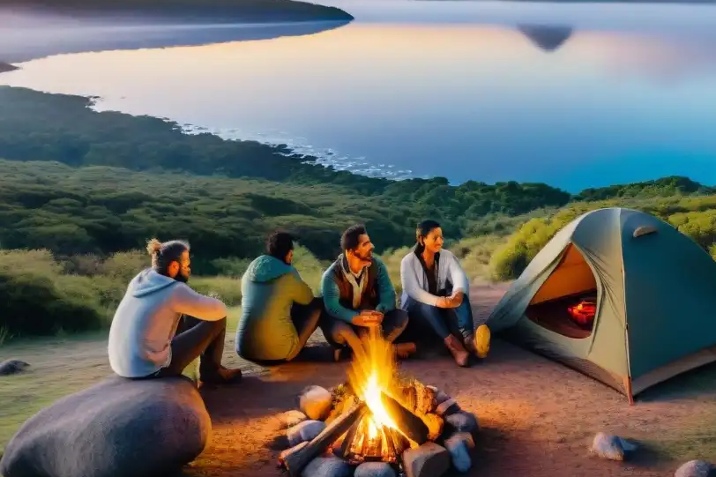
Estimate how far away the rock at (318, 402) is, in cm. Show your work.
Opposite edges: (315, 385), (315, 420)
Actual size ~ 29.4 cm
Size in the image = 420 - 385 = 35 px
Focal length ~ 760 px
Distance from the camera = focal length * actual size / size in the image = 760 * 29.4 / 35 = 638.4 cm
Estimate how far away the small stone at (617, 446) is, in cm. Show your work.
Opposite edges: (592, 439), (636, 449)
Actual size ~ 35.0 cm
Size in the image = sqrt((636 - 592)**2 + (449 - 439)**2) = 45 px
Distance from the camera = focal length * actual size / size in the image = 760 * 35.0 / 45 = 591.1 cm
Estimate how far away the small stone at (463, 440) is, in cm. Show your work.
Opposite edges: (445, 442), (475, 441)
Actual size ~ 22.9 cm
Size in the image = sqrt((475 - 445)**2 + (442 - 441)**2) = 30 px
Distance from the camera = focal length * actual size / size in the image = 760 * 22.9 / 30 = 580.1 cm
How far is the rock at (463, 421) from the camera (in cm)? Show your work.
Opposite edges: (445, 418), (478, 423)
Actual size ~ 26.8 cm
Size in the image = sqrt((478 - 445)**2 + (423 - 418)**2) = 33 px
Distance from the camera = focal length * actual size / size in the image = 760 * 26.8 / 33 = 617.2 cm
